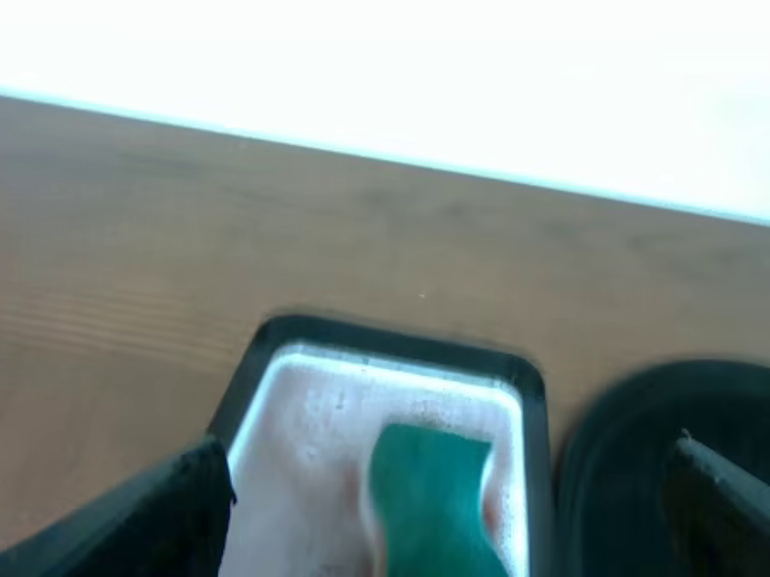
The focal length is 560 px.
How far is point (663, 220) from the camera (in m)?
0.65
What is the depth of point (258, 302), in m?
0.42
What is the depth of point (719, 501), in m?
0.08
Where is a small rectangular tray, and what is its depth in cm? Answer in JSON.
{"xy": [334, 378], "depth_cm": 36.2}
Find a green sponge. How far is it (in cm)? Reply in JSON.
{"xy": [426, 472], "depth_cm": 29.6}
